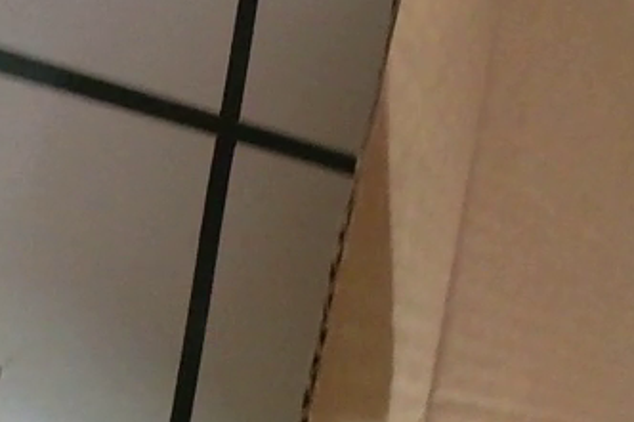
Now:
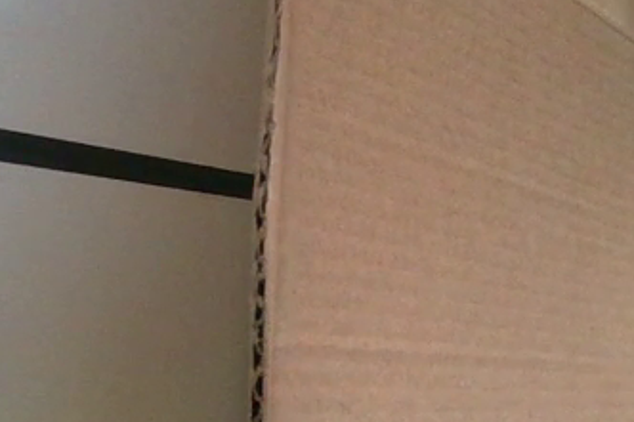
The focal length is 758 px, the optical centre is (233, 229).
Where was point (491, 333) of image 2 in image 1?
[613, 334]
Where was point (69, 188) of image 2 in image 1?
[324, 186]
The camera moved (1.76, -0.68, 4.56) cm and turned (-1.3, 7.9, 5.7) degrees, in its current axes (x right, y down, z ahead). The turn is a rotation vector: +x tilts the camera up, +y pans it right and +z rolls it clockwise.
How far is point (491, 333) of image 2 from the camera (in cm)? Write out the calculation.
Same point in image 1: (613, 334)
Lens distortion: small
Without the rotation = (613, 334) rotated by (1.3, -7.9, -5.7) degrees = (496, 280)
Shift in y = 280 − 333 = -53 px
Pixels from centre = 280 − 229 = 51 px
Depth = (focal length × move down − pixels from centre × move ahead) / shift = (758 × (-0.68) − 51 × 4.56) / (-53) = (-515.44 − 232.56) / (-53) = -748 / (-53) = 14.1 cm
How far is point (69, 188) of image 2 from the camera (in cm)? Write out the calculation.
Same point in image 1: (324, 186)
Lens distortion: small
Without the rotation = (324, 186) rotated by (1.3, -7.9, -5.7) degrees = (214, 165)
Shift in x = 214 − 69 = 145 px
Pixels from centre = 214 − 233 = -19 px
Depth = (focal length × move right − pixels from centre × move ahead) / shift = (758 × 1.76 − (-19) × 4.56) / 145 = (1334.08 − (-86.64)) / 145 = 1420.72 / 145 = 9.8 cm
